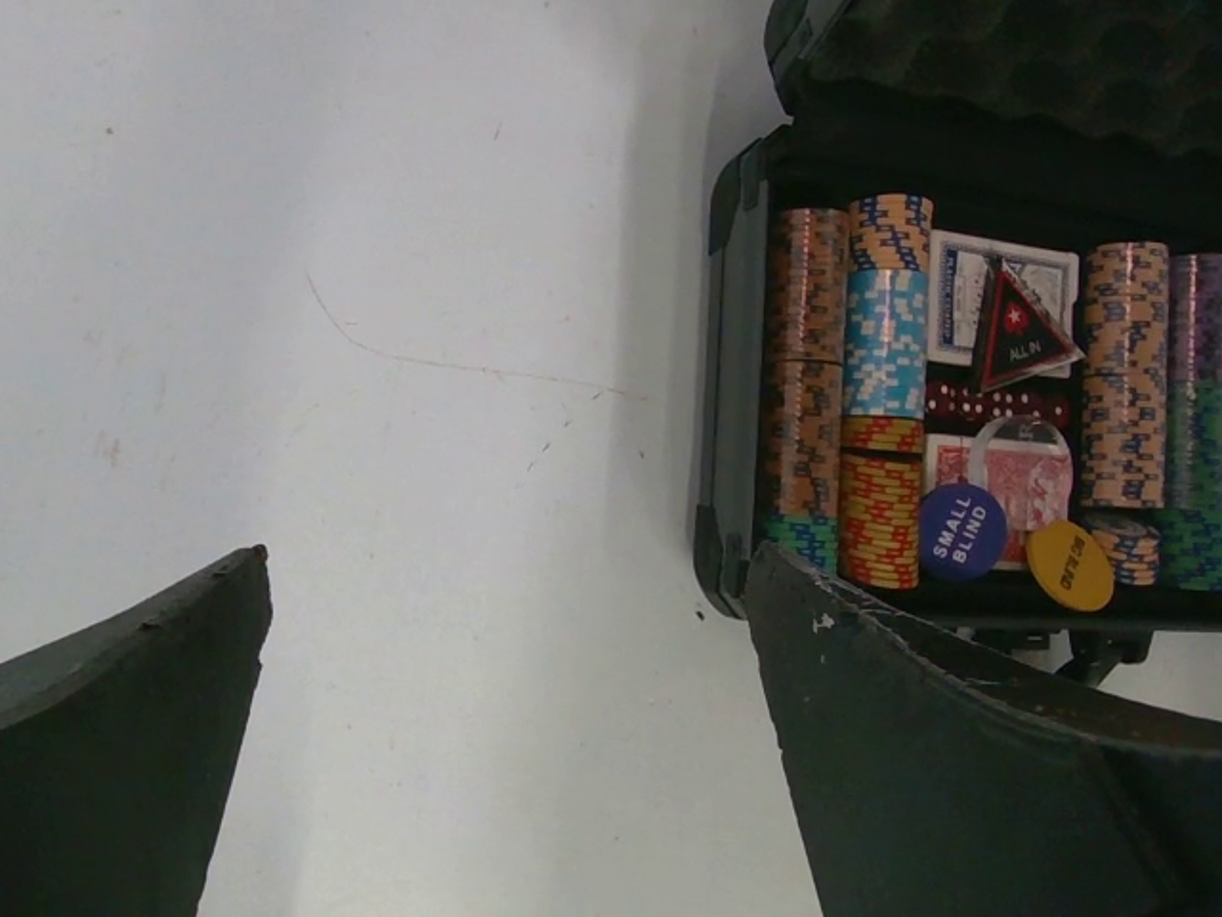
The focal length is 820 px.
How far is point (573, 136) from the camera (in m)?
0.38
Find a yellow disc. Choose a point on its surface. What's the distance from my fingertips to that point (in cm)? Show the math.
Where the fingertips would meet: at (505, 565), depth ≈ 14.9 cm
Yellow disc: at (1066, 558), depth ≈ 40.2 cm
Forward = object depth - fingertip depth = 40.2 - 14.9 = 25.3 cm
Right of the fingertips ≈ 27.4 cm
Down from the fingertips ≈ 3.0 cm
Distance = √(forward² + right² + down²) = √(25.3² + 27.4² + 3.0²) = 37.4 cm
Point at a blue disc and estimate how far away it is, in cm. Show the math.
Position in the image: (961, 514)
Edge pixels: (963, 484), (963, 579)
Apparent size = 579 - 484 = 95 px
Real size ≈ 4.5 cm
Depth = focal length × real size / apparent size = 820 × 4.5 / 95 = 38.8 cm
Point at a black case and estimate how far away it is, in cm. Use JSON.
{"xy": [1095, 123], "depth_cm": 38.0}
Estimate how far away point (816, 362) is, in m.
0.36
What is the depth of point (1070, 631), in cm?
40.6
